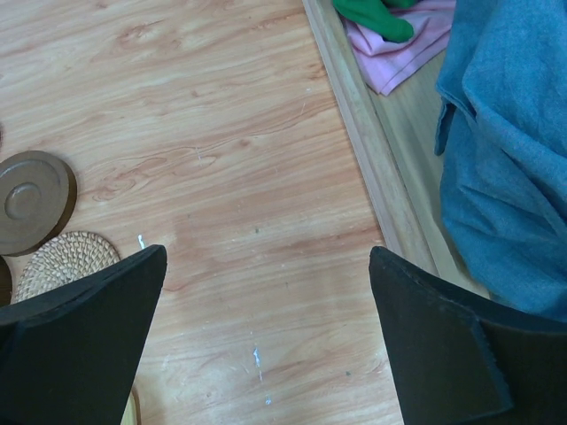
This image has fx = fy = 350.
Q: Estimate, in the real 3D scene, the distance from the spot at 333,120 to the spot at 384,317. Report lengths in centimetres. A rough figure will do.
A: 23 centimetres
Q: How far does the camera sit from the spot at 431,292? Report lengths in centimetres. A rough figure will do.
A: 9 centimetres
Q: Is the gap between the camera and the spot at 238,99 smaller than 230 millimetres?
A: No
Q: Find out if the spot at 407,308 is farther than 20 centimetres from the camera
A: No
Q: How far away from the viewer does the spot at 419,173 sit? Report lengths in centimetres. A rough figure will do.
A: 29 centimetres
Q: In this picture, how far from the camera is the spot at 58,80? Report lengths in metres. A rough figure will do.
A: 0.40 metres
